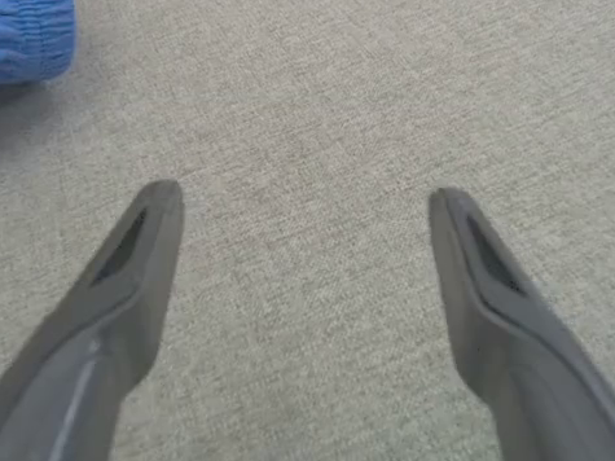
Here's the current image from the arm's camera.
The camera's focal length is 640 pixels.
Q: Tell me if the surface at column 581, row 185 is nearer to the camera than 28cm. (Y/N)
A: Y
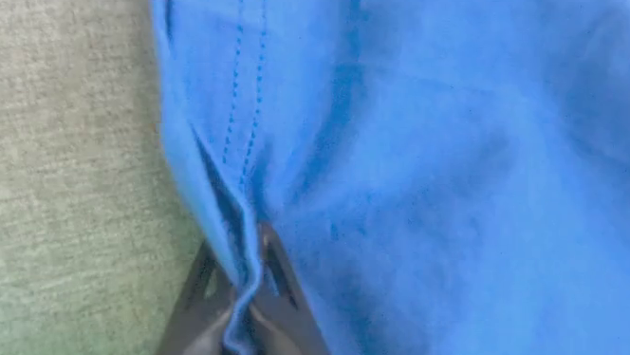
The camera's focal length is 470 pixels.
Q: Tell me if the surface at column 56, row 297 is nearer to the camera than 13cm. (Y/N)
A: Y
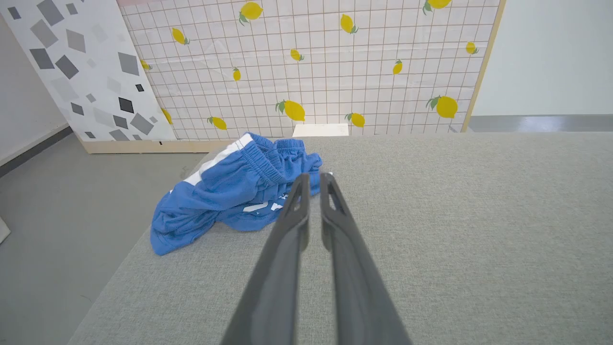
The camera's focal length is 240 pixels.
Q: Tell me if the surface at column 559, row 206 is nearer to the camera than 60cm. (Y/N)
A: Y
